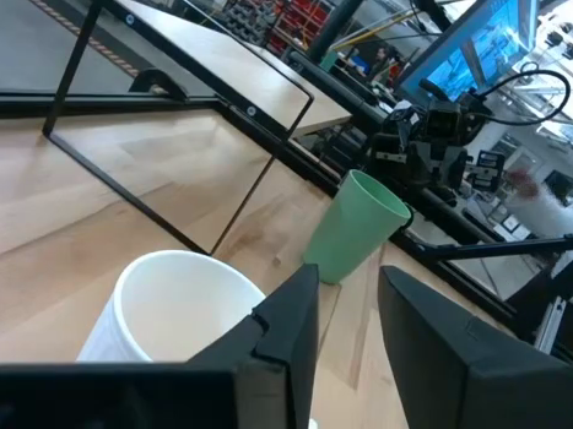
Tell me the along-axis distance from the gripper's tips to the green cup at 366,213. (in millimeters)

around 393 millimeters

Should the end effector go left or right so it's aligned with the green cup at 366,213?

right

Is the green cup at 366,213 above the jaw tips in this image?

yes

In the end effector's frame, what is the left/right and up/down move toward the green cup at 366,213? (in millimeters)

right: 57 millimeters, down: 124 millimeters

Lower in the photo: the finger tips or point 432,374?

point 432,374

